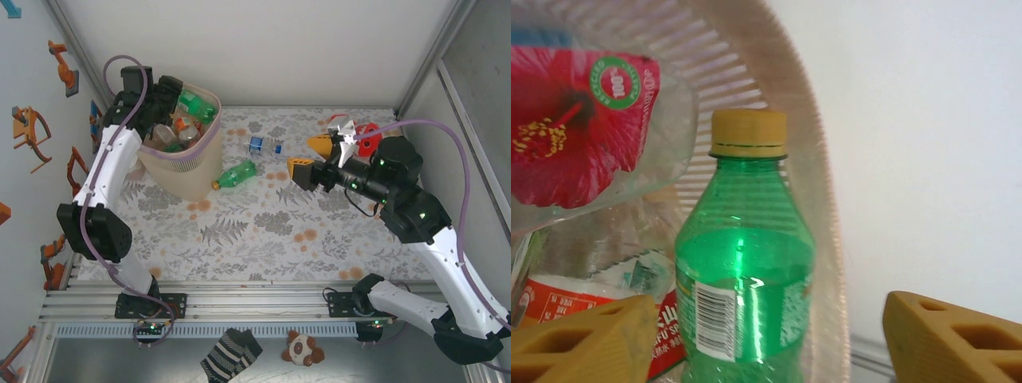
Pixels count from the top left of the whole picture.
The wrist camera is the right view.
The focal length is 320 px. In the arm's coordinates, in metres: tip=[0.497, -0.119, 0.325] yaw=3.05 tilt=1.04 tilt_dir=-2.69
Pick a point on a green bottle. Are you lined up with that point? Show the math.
Green bottle: pixel (747, 262)
Going straight down, the gripper lands at: (628, 275)
Offset right in the image ~ 0.015 m
Offset up in the image ~ 0.009 m
Image right, in the arm's axes = (cos(yaw), sin(yaw)) = (cos(3.05), sin(3.05)) = (-0.996, 0.091)
Image up, in the arm's axes = (-sin(yaw), cos(yaw)) = (-0.091, -0.996)
Move = offset right * image right + offset up * image up = 0.015 * (-0.996, 0.091) + 0.009 * (-0.091, -0.996) = (-0.016, -0.008) m
Target = tip + move = (0.497, -0.119) + (-0.016, -0.008) = (0.481, -0.127) m
Length of the move = sqrt((-0.016)**2 + (-0.008)**2) = 0.018 m
Lined up (within 0.02 m)? 0.018 < 0.02, so yes
